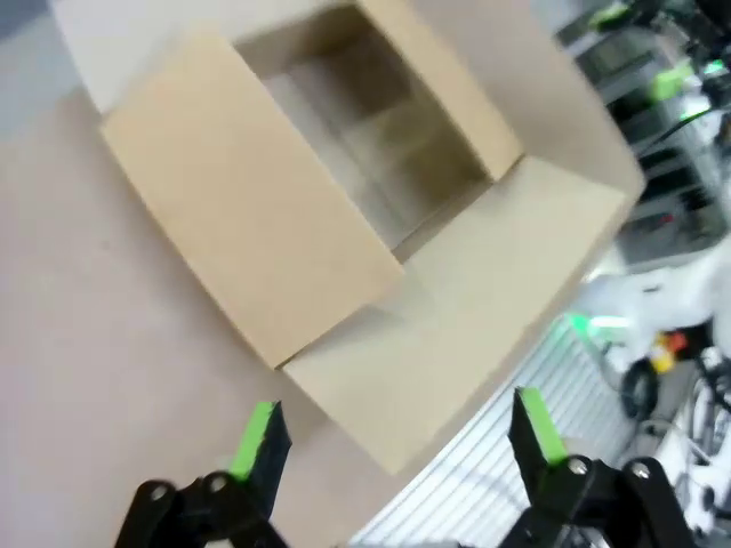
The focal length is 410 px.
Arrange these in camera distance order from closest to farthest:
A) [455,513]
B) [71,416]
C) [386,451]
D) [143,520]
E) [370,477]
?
[143,520], [386,451], [71,416], [370,477], [455,513]

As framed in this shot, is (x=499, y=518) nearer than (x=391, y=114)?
No

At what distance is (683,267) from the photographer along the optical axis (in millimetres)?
584

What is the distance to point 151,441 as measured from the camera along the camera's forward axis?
1.153 feet

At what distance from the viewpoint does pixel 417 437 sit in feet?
0.818

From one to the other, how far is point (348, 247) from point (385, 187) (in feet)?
0.683

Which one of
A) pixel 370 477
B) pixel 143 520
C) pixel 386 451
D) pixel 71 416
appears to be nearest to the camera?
pixel 143 520

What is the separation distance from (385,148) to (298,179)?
0.230m

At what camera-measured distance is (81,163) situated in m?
0.342

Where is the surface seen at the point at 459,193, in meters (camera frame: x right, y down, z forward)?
(0.107, -0.127, 0.499)

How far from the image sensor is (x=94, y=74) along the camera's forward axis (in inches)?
9.57

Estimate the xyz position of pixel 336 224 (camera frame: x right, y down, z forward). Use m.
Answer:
(-0.026, -0.048, 0.276)

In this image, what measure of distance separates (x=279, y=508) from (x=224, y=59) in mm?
419

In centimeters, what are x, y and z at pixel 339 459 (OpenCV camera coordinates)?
(-3.7, 17.7, 41.9)

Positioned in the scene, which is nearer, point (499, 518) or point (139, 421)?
point (139, 421)

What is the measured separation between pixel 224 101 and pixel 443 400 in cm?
25.6

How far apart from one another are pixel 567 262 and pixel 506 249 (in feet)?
0.174

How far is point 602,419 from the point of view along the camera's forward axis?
2.515 feet

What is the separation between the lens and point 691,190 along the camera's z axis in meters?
1.252

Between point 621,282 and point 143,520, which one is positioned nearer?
point 143,520

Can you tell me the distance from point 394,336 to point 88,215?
1.072 ft

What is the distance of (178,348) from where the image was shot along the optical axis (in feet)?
1.217

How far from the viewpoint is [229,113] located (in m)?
0.260
